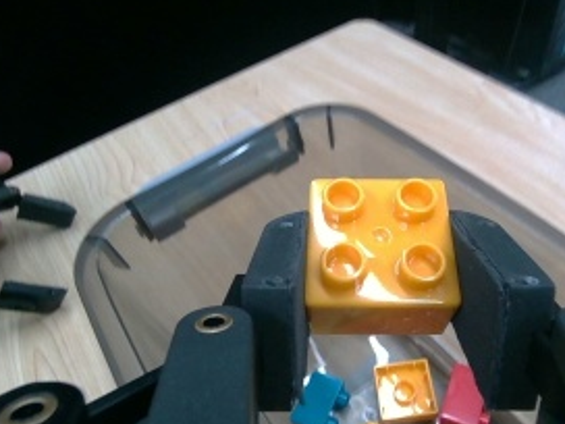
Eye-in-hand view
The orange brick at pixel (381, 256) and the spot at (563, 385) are 4.2 centimetres apart.
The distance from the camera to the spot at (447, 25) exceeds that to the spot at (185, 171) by 121.2 centimetres.
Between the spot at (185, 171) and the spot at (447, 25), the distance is 147.8 centimetres.
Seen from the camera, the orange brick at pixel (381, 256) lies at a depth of 9.4 centimetres.
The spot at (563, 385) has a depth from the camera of 6.2 centimetres.
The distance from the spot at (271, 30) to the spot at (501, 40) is 72.1 centimetres.
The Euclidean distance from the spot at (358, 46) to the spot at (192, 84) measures 65.1 centimetres.
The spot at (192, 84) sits 110.9 centimetres from the camera.
